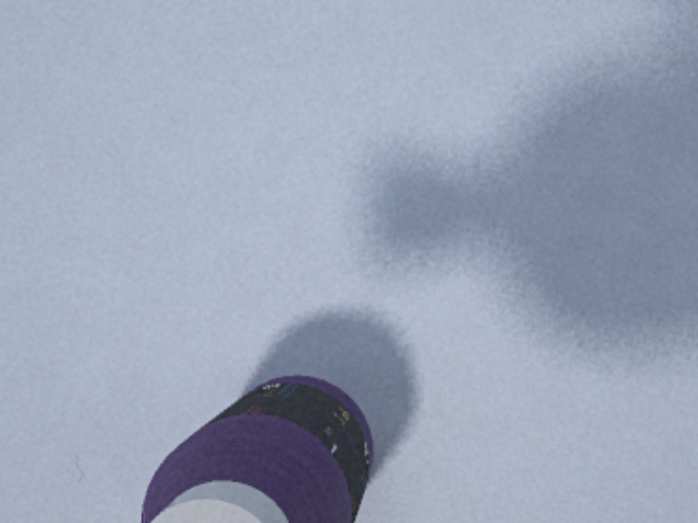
[INFO] depth at the bottle at (259, 488): 19cm.
[INFO] measured depth of the surface at (376, 389): 27cm.
[INFO] the surface at (471, 231) z distance from camera: 27cm.
[INFO] true distance the bottle at (259, 488) to the surface at (490, 425): 10cm.
[INFO] the surface at (118, 196) z-depth: 28cm.
[INFO] the surface at (365, 328) camera depth: 27cm.
